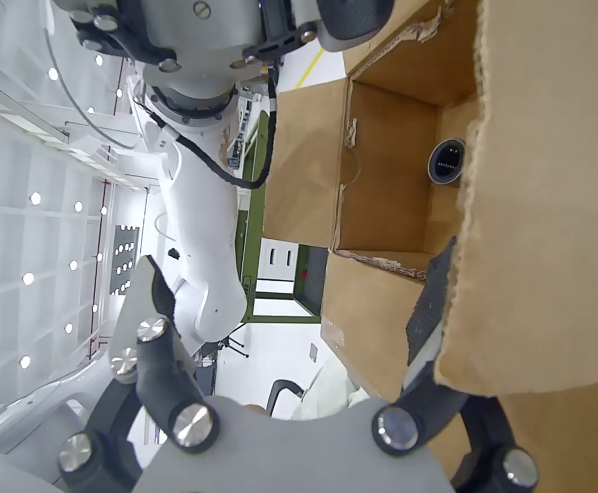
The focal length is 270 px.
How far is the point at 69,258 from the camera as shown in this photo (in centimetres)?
532.7

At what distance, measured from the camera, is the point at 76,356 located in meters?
5.433

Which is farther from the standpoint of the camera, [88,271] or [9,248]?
[88,271]

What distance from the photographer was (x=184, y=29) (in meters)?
0.119

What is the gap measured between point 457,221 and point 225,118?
312 millimetres

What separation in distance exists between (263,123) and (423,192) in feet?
2.026

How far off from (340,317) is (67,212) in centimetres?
682.1

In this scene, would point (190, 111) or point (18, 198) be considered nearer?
point (190, 111)

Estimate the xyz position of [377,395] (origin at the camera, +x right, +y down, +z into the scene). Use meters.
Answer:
(0.073, 0.141, 0.252)

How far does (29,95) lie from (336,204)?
20.553 feet

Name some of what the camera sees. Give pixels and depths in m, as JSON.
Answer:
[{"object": "dark round can", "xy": [448, 161], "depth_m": 0.304}]

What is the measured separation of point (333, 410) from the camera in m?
0.712

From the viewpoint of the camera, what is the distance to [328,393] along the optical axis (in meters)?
0.740

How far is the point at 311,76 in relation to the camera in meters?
2.637

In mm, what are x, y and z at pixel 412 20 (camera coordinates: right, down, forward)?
(103, -208, 228)

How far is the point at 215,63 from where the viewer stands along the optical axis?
0.137 metres

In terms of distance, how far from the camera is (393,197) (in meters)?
0.380

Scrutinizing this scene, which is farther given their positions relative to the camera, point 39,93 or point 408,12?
point 39,93
